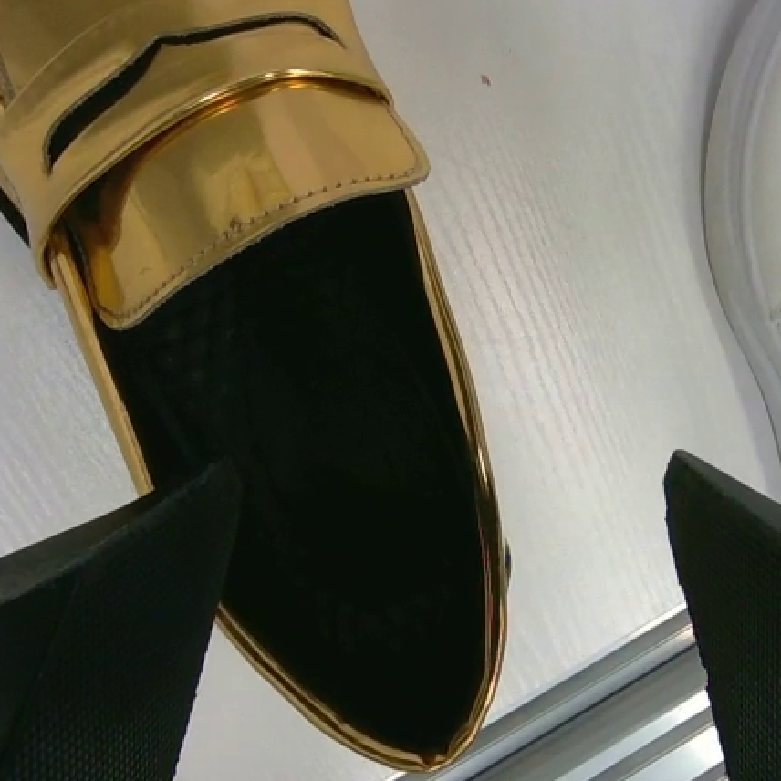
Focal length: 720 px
Q: Would the gold shoe located at (x=170, y=103) be cut away before the middle if you cropped the photo bit by bit from its right side?
(A) yes
(B) no
A: (B) no
Q: Taking leftward in the camera view as positive, is the sideways position of the gold shoe located at (x=170, y=103) minus that of the gripper negative or positive?
(A) negative
(B) positive
A: (B) positive
